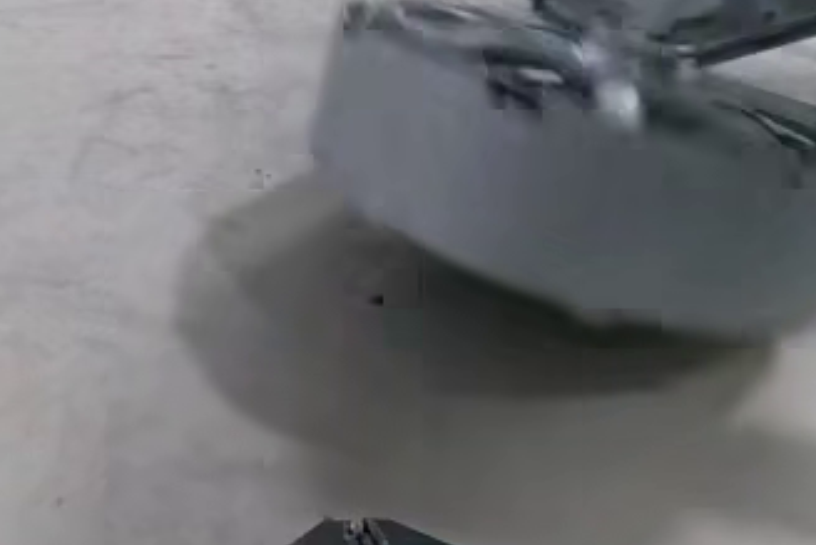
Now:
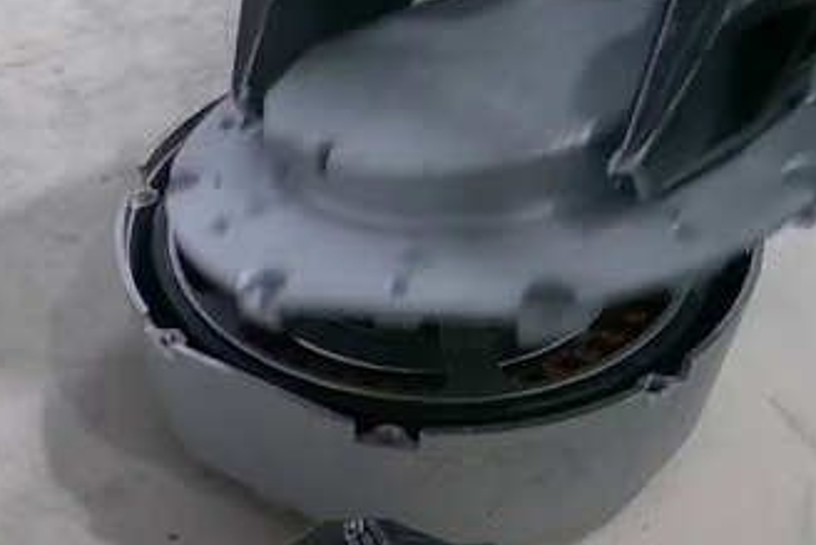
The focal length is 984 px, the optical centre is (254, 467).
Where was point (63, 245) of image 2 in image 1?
[217, 229]
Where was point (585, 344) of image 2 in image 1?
moved
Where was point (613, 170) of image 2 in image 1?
moved
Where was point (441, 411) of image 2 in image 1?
moved
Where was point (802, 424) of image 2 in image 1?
out of view
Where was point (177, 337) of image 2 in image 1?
moved
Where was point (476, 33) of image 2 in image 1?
moved
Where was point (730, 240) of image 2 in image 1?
moved
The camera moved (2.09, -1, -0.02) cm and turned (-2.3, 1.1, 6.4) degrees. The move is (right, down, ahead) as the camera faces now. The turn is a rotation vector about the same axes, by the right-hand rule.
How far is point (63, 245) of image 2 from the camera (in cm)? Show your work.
Match in image 1: (217, 229)
Lens distortion: small
With the camera's turn undone = (217, 229) rotated by (2.3, -1.1, -6.4) degrees = (169, 193)
Shift in x = 169 - 63 = 106 px
Pixels from centre = 169 - 254 = -85 px
Depth = (focal length * move right - pixels from centre * move ahead) / shift = (984 * 2.09 - (-85) * (-0.02)) / 106 = (2056.56 - 1.7) / 106 = 2054.86 / 106 = 19.4 cm
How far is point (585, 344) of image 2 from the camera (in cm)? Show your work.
Match in image 1: it moved, so can't triangulate
Estimated depth ≈ 12.1 cm
